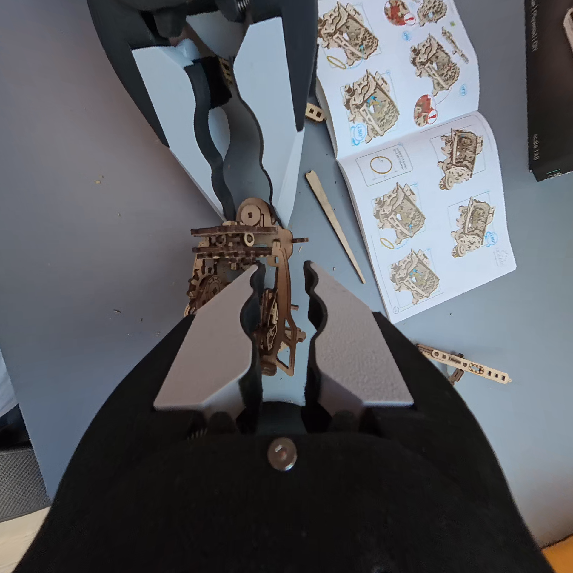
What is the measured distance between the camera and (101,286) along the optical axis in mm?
180

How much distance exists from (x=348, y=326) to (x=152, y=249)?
0.534 feet

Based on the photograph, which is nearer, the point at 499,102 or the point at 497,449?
the point at 499,102

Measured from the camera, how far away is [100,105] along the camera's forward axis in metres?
0.171

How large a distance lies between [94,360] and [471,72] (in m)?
0.383

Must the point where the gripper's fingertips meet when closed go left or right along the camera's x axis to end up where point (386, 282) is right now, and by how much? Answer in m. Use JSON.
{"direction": "right", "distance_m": 0.091}

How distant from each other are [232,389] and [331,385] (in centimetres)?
2.8

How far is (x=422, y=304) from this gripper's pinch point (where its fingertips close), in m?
0.149

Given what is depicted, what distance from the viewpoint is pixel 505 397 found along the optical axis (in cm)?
24.5

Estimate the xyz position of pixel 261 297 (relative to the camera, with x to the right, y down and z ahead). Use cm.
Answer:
(-1.5, 0.6, 14.3)

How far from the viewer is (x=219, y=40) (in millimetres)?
122

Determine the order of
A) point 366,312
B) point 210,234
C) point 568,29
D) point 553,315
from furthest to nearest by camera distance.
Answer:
point 553,315, point 568,29, point 210,234, point 366,312

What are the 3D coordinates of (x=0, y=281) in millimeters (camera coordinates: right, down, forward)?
(-201, -4, 169)

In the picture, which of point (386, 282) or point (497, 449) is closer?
point (386, 282)

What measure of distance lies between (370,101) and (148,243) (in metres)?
0.203

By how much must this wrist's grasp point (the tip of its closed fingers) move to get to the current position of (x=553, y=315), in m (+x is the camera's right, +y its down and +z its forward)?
(0.276, 0.042, 0.094)

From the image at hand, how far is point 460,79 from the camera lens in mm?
201

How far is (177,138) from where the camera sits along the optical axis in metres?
0.132

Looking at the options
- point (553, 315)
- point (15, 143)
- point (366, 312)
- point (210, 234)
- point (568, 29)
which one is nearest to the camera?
point (366, 312)

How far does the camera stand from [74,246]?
6.89 inches

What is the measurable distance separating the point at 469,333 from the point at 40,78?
40.0 cm

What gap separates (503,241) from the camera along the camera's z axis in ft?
0.756

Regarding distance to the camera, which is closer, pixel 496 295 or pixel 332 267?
pixel 332 267

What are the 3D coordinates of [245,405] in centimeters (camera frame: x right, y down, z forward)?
(-1.3, 3.7, 7.6)

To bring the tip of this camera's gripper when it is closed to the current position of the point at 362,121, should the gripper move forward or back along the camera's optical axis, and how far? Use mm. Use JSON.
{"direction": "forward", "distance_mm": 37}

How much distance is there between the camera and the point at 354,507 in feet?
0.141

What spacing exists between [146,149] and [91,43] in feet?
0.249
